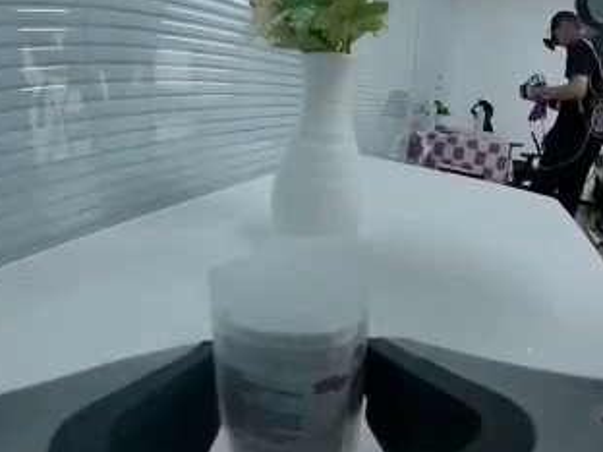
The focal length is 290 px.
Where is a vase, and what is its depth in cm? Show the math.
Position in the image: (315, 199)
Opposite edges: (315, 53), (315, 234)
Apparent size = 234 - 53 = 181 px
Real size ≈ 17.2 cm
Distance from the camera = focal length · real size / apparent size = 290 · 17.2 / 181 = 27.6 cm
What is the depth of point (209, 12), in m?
0.402
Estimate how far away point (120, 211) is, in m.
0.365
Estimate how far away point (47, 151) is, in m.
0.267
